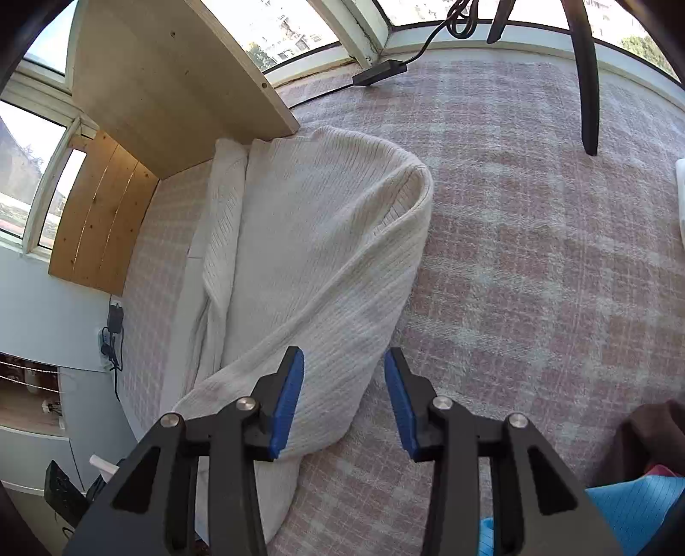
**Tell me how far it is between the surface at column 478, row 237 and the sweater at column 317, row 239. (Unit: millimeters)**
124 millimeters

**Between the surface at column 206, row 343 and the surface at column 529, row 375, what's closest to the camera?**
the surface at column 529, row 375

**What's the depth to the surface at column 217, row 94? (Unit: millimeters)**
235 millimeters

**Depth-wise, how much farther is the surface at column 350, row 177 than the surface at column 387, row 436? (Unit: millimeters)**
55 millimeters

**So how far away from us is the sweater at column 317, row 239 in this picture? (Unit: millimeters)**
213 millimeters

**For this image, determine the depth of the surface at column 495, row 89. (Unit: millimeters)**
163 millimeters

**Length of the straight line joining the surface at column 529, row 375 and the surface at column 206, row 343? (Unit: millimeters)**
277 millimeters

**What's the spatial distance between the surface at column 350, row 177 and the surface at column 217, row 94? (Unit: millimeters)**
220 millimeters

